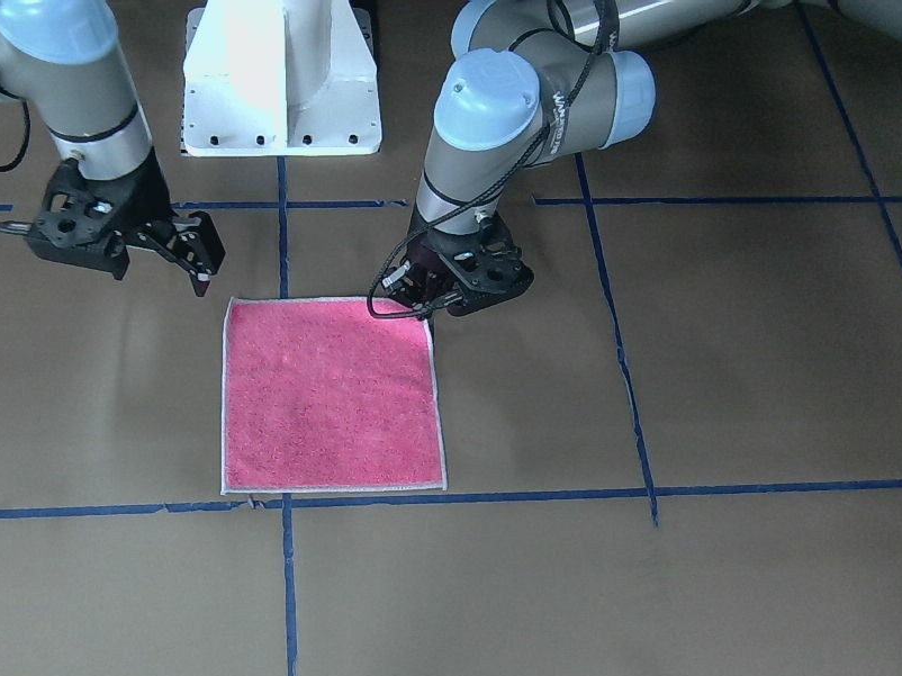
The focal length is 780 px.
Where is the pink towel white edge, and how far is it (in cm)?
(322, 395), 88.5 cm
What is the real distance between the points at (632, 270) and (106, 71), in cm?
68.4
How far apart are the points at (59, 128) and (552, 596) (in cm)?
63.5
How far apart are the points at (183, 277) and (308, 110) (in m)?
0.30
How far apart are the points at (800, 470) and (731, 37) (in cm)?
68.6
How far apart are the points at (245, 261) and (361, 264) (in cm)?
14.4
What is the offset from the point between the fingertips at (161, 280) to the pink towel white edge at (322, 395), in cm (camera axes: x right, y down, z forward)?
16.4, 11.7, 8.2
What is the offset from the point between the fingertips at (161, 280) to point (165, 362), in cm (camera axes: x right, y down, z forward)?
-1.5, 7.9, 8.8
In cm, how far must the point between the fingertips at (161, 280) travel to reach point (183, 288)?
13.8
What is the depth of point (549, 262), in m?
0.98
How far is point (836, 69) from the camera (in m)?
1.14
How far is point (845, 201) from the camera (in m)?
1.04
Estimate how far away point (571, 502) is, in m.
0.85
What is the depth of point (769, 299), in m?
0.97
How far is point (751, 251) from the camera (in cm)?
100.5
